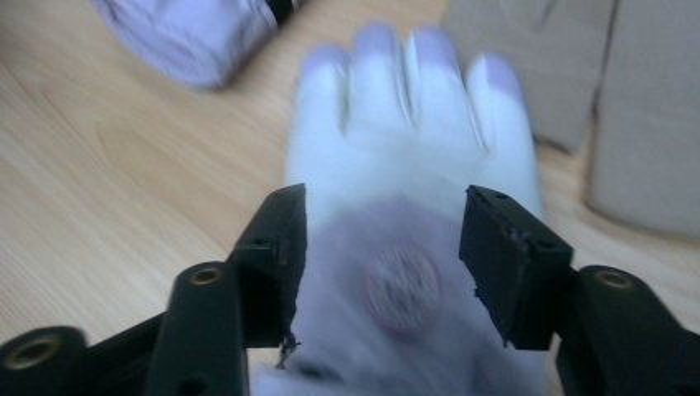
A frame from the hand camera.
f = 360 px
Input: How far away does the spot at pixel x=385, y=286 sit from the point where this was shot?
Output: roughly 11.6cm
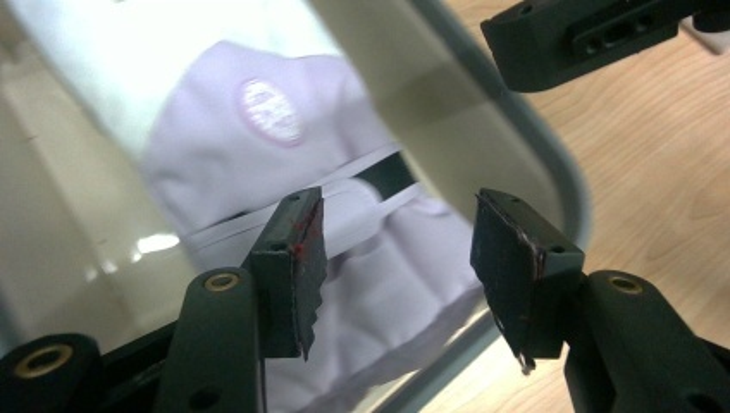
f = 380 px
Input: How far away does the spot at pixel x=343, y=314 sit from the point where this was shot?
Output: roughly 13.7cm
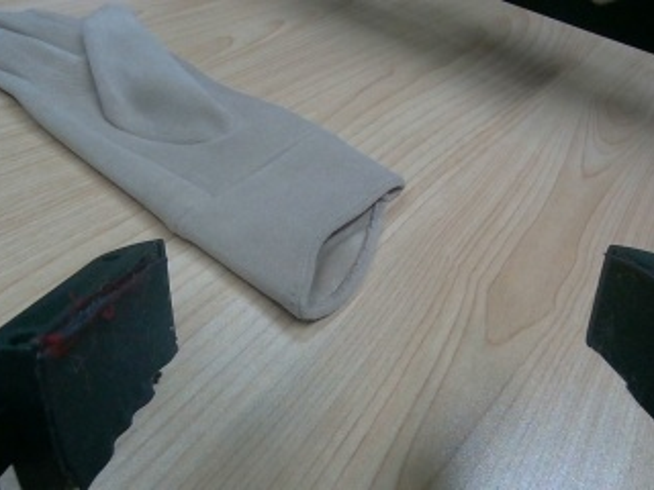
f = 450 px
Input: How far away does the spot at pixel x=514, y=201 sit from the point where this was shot?
Output: roughly 19.9cm
